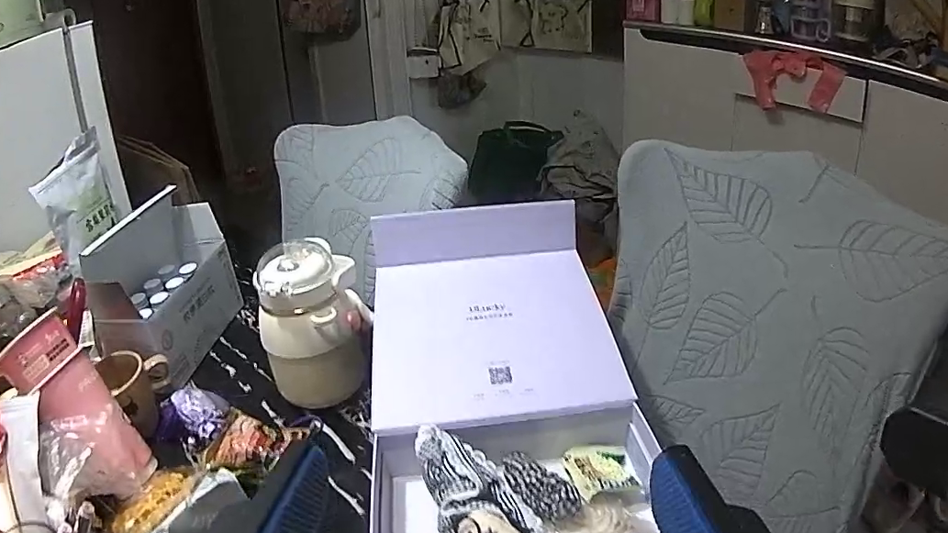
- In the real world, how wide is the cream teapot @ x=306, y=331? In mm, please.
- Somewhere near 110 millimetres.
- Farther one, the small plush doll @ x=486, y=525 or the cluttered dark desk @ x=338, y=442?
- The cluttered dark desk, by depth.
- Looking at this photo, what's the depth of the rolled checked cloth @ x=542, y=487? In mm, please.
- It's about 401 millimetres away.
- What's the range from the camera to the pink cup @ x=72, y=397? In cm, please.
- Looks like 39 centimetres.
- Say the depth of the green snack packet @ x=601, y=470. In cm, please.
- Its depth is about 45 centimetres.
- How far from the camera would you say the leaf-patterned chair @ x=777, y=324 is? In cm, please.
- It's about 59 centimetres away.
